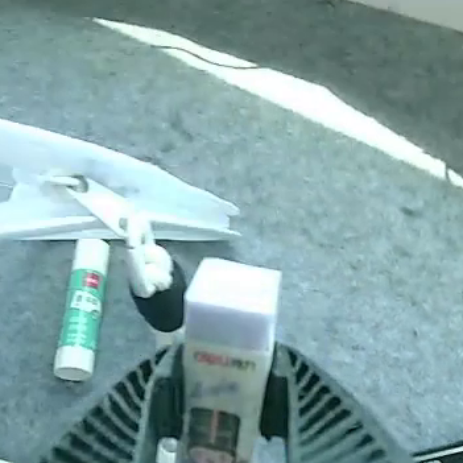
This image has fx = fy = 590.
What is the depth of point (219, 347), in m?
0.116
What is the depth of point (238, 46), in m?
0.458
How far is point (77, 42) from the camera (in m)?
0.471
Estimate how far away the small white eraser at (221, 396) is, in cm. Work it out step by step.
True span ≈ 1.6 cm
Edge pixels: (184, 393), (262, 401)
Apparent span = sqrt((262 - 184)^2 + (401 - 393)^2) = 78 px
Depth = focal length * true span / apparent span = 590 * 1.6 / 78 = 12.1 cm
